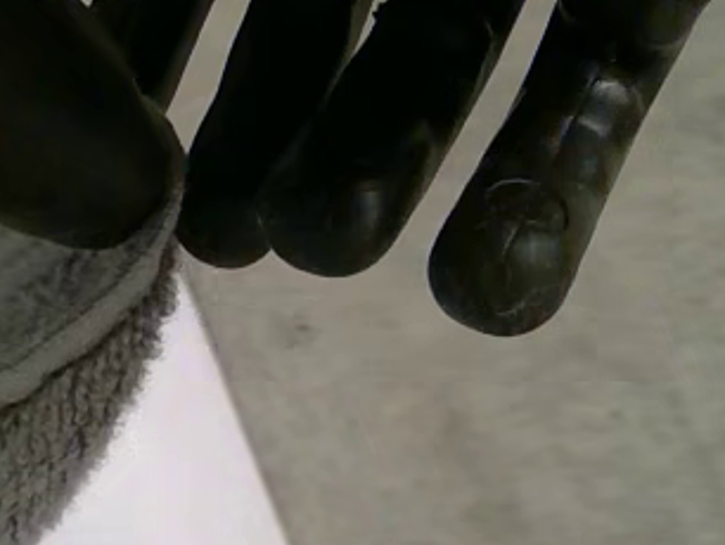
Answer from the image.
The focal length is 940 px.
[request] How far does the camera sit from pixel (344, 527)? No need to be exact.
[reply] ~28 in
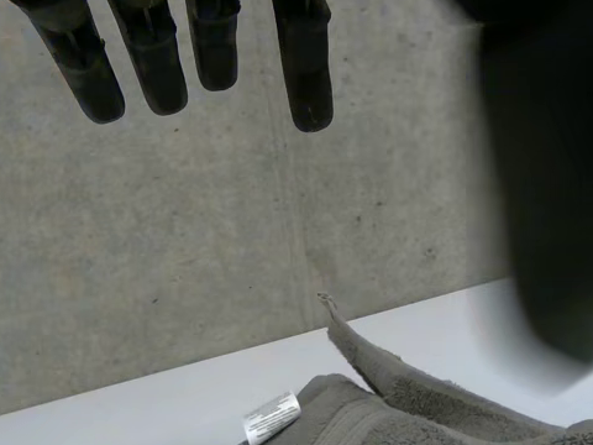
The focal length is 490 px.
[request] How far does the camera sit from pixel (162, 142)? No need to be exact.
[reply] ~25 in
